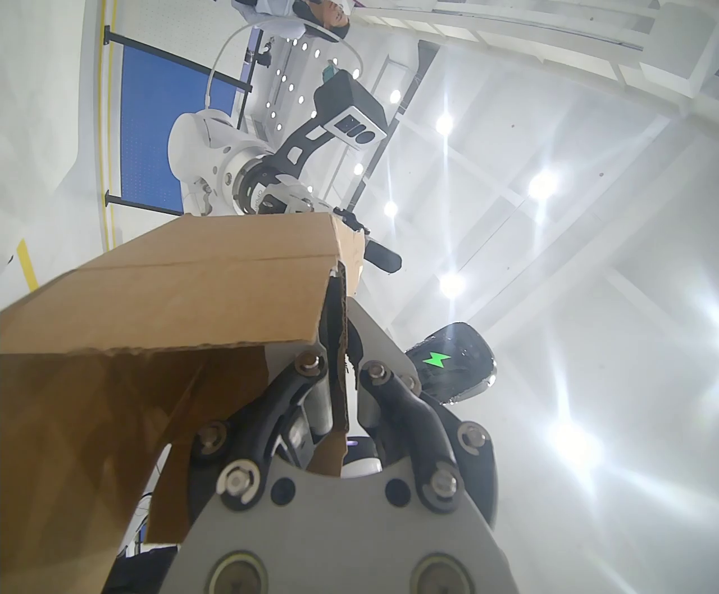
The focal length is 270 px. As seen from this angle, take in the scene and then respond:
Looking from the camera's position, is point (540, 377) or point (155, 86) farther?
point (540, 377)

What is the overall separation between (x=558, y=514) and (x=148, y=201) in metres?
6.109

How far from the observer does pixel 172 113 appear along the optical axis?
2255mm

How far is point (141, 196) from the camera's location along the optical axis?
2.672 metres

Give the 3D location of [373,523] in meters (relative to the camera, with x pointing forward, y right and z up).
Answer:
(0.051, 0.006, -0.044)

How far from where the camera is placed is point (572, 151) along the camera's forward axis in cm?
337.8

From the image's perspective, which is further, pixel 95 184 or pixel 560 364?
pixel 560 364

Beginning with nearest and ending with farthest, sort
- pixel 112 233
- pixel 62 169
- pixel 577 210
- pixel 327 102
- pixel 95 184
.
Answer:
1. pixel 327 102
2. pixel 62 169
3. pixel 95 184
4. pixel 112 233
5. pixel 577 210

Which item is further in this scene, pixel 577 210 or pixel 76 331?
pixel 577 210

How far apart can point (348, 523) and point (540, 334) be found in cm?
460.3

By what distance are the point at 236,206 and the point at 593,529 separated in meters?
4.983

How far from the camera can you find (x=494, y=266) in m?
4.064

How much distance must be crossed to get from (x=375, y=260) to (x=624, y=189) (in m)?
4.732

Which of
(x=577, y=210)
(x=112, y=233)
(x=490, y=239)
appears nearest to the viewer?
(x=112, y=233)

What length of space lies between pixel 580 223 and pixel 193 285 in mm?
4777

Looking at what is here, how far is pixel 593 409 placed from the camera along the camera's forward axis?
3.236m

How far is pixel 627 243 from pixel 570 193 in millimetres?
942

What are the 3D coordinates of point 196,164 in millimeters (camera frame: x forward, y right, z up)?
(276, -155, 144)

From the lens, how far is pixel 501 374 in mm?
3924

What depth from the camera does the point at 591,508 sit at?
2.964 metres

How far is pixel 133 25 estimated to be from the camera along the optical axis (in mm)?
1758

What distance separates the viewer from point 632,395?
299.7 cm

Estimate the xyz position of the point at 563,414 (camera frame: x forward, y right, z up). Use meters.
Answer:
(3.434, 2.941, -1.500)
